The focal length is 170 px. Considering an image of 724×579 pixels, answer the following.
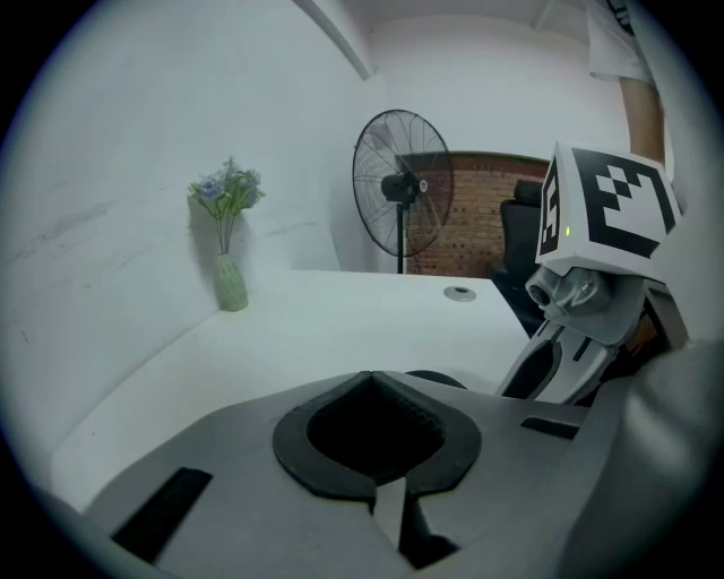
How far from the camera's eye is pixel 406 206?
0.926 m

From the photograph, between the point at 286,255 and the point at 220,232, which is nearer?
the point at 220,232

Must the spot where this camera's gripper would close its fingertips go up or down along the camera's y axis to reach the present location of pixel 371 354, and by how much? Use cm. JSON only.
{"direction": "down", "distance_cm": 3.3}

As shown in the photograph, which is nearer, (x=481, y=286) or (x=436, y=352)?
(x=436, y=352)

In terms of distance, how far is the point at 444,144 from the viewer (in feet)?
2.614

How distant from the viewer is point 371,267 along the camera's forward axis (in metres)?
1.299

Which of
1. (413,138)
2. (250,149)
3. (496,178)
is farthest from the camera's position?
(496,178)

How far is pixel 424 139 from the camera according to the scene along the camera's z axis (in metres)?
0.757

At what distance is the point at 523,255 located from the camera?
0.817m

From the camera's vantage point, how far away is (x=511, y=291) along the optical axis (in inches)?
32.84

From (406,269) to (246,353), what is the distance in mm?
1824

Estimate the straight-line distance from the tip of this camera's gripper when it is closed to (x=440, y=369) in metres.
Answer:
0.114

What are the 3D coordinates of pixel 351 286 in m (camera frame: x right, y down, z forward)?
(-0.033, -0.004, 0.399)

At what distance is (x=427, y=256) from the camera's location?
69.08 inches

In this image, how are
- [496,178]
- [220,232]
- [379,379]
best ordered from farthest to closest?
[496,178], [220,232], [379,379]

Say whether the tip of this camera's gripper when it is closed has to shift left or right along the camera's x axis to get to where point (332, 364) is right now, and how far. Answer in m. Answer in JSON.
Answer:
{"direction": "left", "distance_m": 0.050}

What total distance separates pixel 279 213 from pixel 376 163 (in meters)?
0.524

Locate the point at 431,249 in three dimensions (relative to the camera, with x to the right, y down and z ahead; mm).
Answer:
(694, -411, 1708)

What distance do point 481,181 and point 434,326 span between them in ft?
5.648

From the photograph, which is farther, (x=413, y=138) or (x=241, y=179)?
(x=413, y=138)

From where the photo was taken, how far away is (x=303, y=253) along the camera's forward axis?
609 millimetres

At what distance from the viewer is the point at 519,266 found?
2.734 feet

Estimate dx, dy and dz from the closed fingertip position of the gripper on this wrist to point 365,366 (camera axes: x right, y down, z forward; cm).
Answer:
(-0.7, 4.1, 8.5)

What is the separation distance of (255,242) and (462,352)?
0.524m

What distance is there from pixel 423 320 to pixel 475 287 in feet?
0.584

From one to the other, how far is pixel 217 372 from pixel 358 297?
0.894 ft

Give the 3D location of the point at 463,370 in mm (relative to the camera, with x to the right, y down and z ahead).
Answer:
(114, 96, 173)
